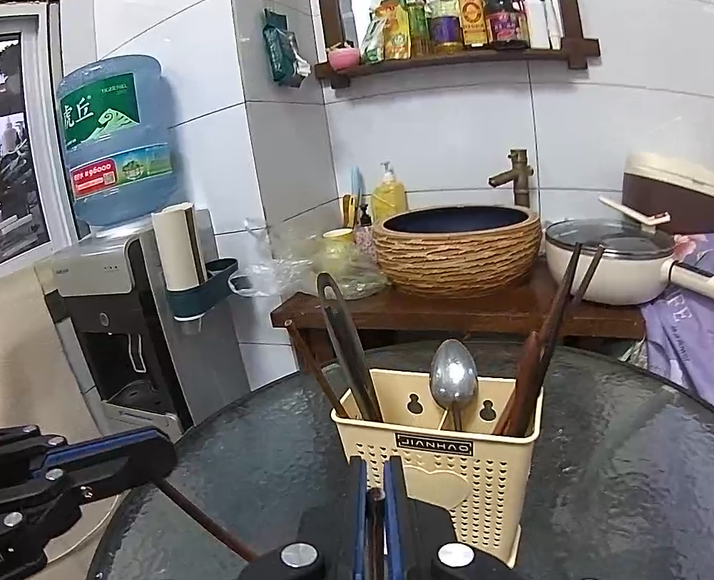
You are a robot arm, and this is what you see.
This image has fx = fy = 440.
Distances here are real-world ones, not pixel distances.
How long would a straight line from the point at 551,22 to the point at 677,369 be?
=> About 0.883 meters.
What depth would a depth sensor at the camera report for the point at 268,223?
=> I'd say 1.011 meters.
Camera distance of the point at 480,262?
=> About 0.839 meters from the camera.
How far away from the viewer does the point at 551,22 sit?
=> 0.900 meters.
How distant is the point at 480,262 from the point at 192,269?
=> It's about 0.579 meters.
